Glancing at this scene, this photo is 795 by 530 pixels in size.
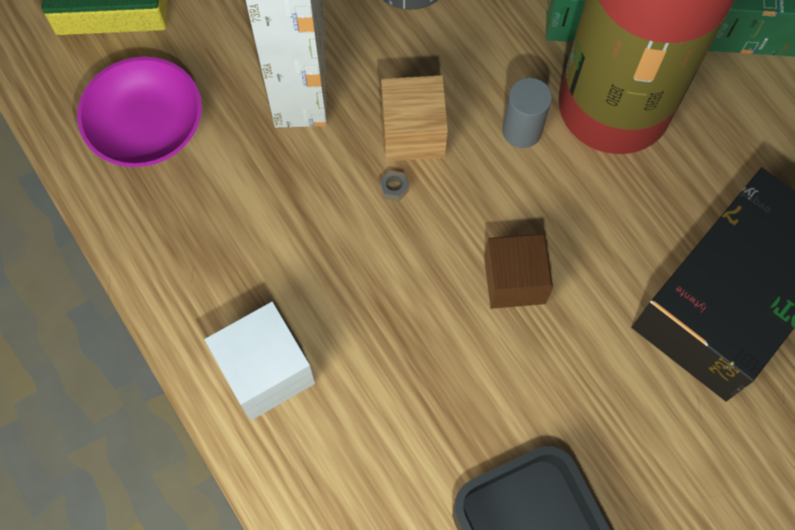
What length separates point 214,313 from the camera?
751mm

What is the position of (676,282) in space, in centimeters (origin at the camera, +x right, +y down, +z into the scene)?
(18.5, 1.2, 69.6)

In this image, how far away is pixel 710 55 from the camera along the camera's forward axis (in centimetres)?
82.5

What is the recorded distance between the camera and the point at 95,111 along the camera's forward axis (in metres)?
0.793

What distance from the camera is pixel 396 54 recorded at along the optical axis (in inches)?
32.46

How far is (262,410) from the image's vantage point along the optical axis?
2.354 feet

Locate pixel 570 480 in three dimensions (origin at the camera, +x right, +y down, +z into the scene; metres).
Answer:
(0.114, 0.142, 0.692)

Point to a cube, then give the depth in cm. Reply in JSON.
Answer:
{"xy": [517, 271], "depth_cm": 72.0}

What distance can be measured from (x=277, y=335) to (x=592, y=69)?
0.912 ft

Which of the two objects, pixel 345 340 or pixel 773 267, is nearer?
pixel 773 267

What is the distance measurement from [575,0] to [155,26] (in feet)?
1.064

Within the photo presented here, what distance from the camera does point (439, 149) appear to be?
780 millimetres

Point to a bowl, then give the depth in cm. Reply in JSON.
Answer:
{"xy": [139, 112], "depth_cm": 80.2}

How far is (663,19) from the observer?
62.7cm

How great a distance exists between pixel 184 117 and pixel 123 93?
0.171 feet

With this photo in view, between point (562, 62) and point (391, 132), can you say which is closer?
point (391, 132)

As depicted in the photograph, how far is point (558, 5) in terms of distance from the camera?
78.3cm

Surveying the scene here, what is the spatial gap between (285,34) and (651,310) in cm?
30.2

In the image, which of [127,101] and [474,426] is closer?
[474,426]
